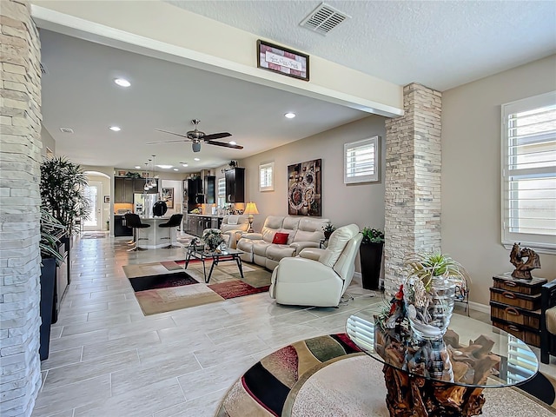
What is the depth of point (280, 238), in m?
6.395
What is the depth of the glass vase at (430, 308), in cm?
166.5
